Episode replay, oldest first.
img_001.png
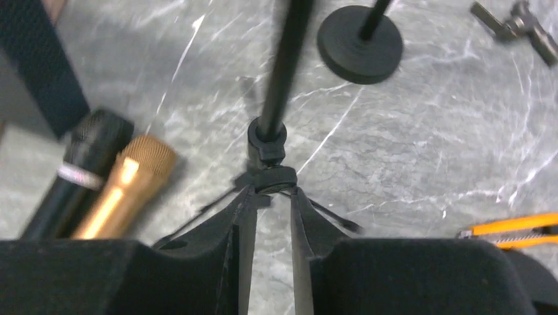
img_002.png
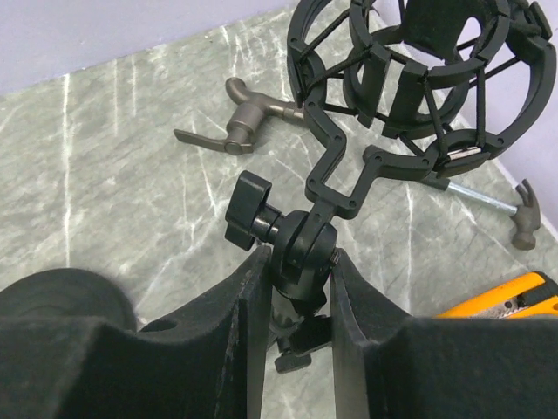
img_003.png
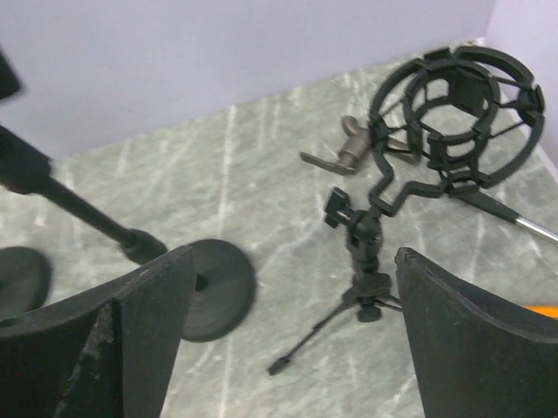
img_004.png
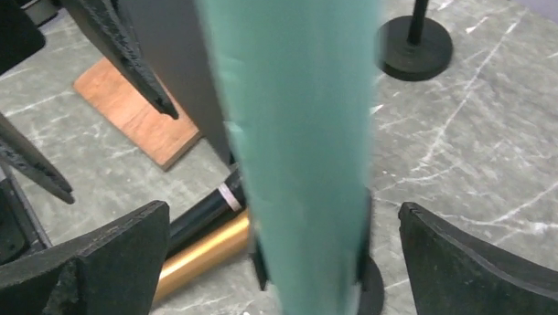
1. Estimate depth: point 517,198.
Approximately 43.5 centimeters
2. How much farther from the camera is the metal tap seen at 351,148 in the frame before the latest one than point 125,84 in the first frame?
11.3 centimeters
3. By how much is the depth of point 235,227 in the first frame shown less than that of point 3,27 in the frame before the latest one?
28.9 centimeters
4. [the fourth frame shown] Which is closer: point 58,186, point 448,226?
Point 448,226
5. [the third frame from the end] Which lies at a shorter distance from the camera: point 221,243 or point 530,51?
Point 530,51
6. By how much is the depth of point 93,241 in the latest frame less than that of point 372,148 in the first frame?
22.3 centimeters
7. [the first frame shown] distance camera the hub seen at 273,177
Approximately 14.6 centimeters
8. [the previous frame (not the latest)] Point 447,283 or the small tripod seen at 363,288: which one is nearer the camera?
Point 447,283
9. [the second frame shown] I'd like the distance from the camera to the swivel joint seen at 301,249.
Approximately 11.6 centimeters
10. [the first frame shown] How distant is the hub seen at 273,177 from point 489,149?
Approximately 32.5 centimeters
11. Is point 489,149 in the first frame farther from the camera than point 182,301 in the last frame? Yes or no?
No
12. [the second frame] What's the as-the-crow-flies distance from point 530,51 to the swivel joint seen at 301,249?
Approximately 11.3 centimeters
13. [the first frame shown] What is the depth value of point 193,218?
Approximately 28.3 centimeters
